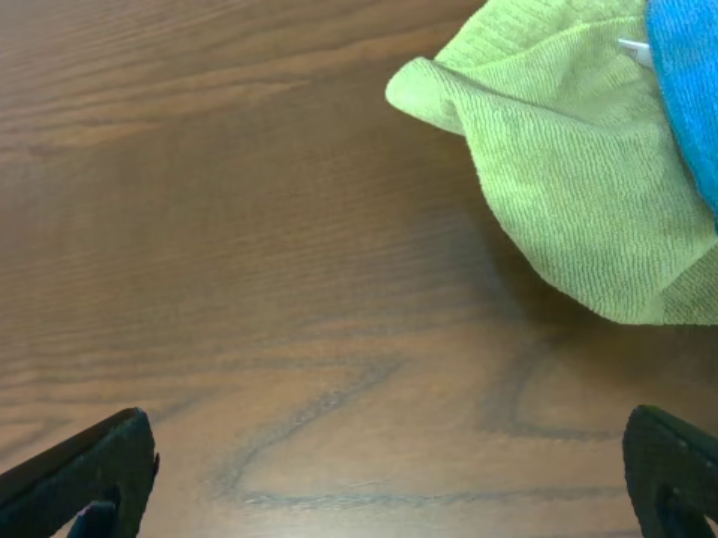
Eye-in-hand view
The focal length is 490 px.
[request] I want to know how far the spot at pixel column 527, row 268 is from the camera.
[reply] Approximately 23.7 centimetres.
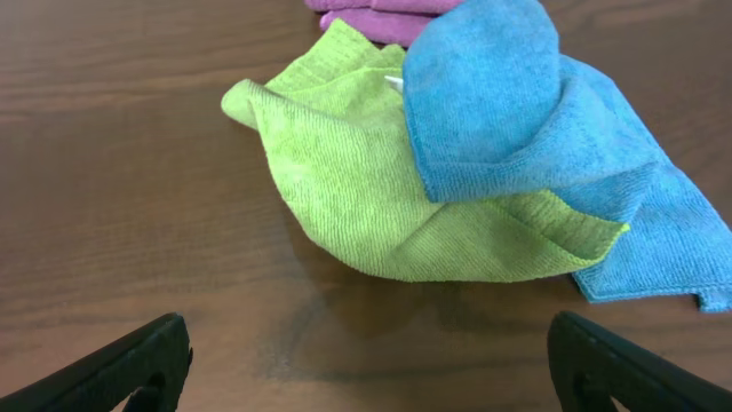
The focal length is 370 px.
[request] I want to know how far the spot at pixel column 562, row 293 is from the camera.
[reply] Approximately 20.7 centimetres.
